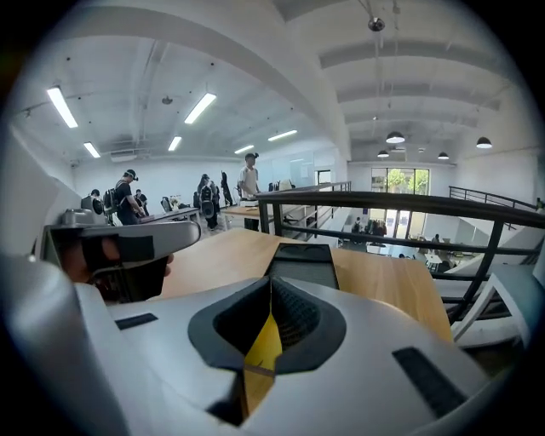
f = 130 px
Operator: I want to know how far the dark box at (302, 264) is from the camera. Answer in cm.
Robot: 41.1
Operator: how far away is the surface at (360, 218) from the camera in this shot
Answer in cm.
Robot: 610.2
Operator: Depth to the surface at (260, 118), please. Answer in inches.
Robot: 167.2
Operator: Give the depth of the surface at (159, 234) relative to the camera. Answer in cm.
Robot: 9.2
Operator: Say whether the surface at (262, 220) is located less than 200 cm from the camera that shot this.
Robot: yes
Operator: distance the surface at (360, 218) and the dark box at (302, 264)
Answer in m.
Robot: 7.340
